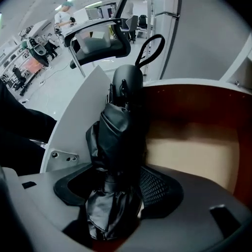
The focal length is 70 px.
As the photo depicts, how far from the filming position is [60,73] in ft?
3.65

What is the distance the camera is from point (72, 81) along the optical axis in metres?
0.97

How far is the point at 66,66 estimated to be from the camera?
3.909 feet

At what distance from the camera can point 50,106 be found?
82.3cm

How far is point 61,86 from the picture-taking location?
0.95 m

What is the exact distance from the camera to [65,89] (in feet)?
3.01

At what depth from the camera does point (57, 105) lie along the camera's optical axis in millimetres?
824

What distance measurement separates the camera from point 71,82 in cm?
96.5

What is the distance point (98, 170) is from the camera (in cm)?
7.7

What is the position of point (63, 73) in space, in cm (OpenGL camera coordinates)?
(-135.7, 120.3, -109.8)

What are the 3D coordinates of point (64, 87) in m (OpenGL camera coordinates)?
(-1.045, 0.677, -0.937)

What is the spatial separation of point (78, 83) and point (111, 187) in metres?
1.37

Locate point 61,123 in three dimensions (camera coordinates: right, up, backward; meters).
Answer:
(-0.073, 0.003, -0.066)
